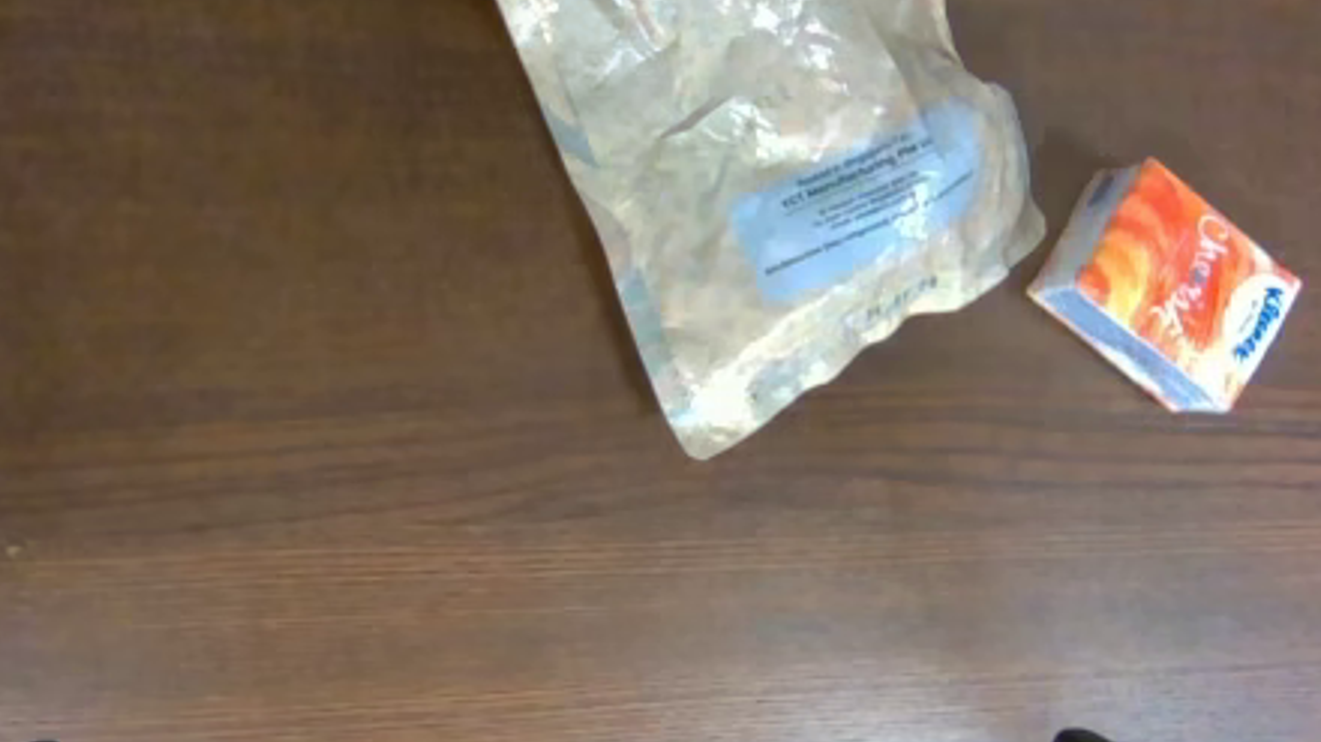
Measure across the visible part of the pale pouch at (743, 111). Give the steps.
Real span ≈ 12.6 cm
Edge pixels: (574, 183), (947, 26)
Span in the image = √((947 − 574)² + (183 − 26)²) = 405 px
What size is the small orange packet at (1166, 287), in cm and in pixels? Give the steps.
Real span ≈ 7.6 cm
Edge pixels: (1074, 213), (1256, 361)
Span in the image = √((1256 − 1074)² + (361 − 213)²) = 235 px
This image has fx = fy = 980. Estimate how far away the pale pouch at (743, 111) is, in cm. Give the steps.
Distance from the camera = focal length × real span ÷ span in the image = 980 × 12.6 ÷ 405 = 30.5 cm
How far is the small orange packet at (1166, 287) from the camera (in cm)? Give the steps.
Distance from the camera = focal length × real span ÷ span in the image = 980 × 7.6 ÷ 235 = 31.7 cm
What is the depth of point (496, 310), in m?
0.305
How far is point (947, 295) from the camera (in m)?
0.275
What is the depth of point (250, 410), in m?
0.294
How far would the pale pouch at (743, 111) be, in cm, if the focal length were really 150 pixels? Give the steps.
Distance from the camera = focal length × real span ÷ span in the image = 150 × 12.6 ÷ 405 = 4.7 cm
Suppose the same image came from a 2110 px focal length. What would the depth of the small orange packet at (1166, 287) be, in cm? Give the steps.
Distance from the camera = focal length × real span ÷ span in the image = 2110 × 7.6 ÷ 235 = 68.2 cm
